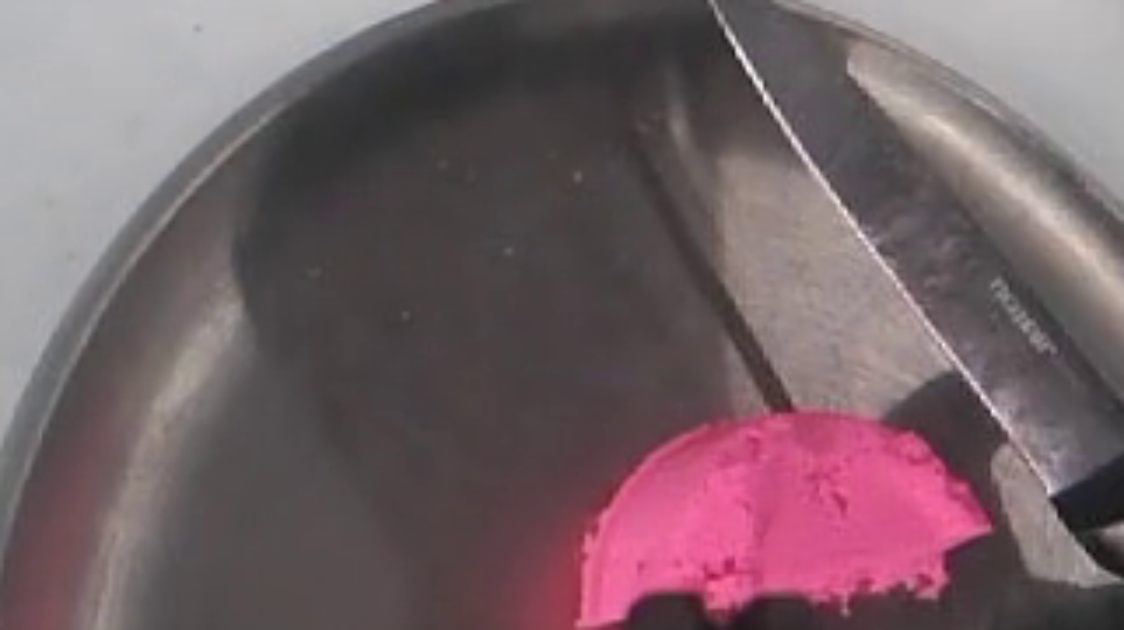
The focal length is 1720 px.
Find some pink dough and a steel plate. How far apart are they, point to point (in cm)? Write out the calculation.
Pink dough: pixel (821, 505), depth ~ 26.2 cm
Steel plate: pixel (509, 243), depth ~ 28.4 cm
Gap across the image ~ 6.4 cm
Depth gap = 28.4 - 26.2 = 2.2 cm
Distance = sqrt(gap across the image**2 + depth gap**2) = sqrt(6.4**2 + 2.2**2) = 6.8 cm
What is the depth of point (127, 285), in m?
0.24
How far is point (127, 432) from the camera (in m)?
0.24
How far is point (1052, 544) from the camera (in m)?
0.32
